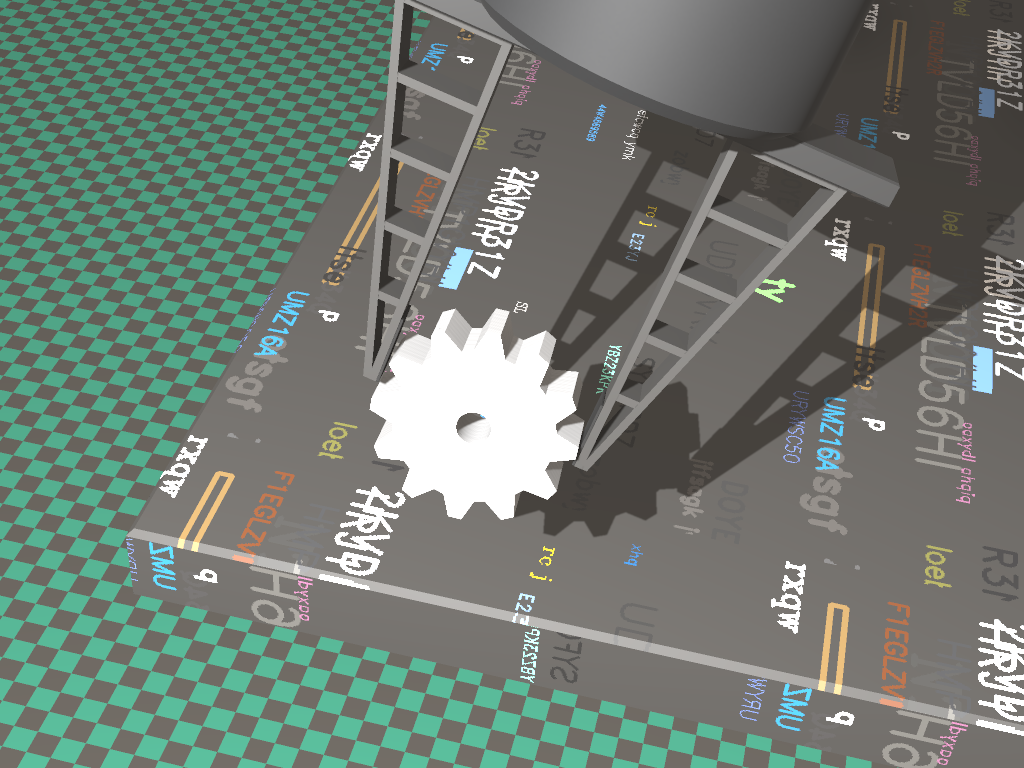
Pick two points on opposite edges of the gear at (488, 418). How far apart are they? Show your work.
Physical size ≈ 4.7 cm
Endpoints: (392, 369), (567, 459)
Apparent size = √((567 − 392)² + (459 − 369)²) = 197 px
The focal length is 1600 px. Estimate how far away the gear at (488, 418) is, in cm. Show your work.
Distance from the camera = focal length × physical size / apparent size = 1600 × 4.7 / 197 = 38.2 cm
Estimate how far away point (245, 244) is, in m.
2.201
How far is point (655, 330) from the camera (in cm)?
37.6
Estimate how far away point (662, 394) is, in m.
0.549
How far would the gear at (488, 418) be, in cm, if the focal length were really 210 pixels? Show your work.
Distance from the camera = focal length × physical size / apparent size = 210 × 4.7 / 197 = 5.0 cm
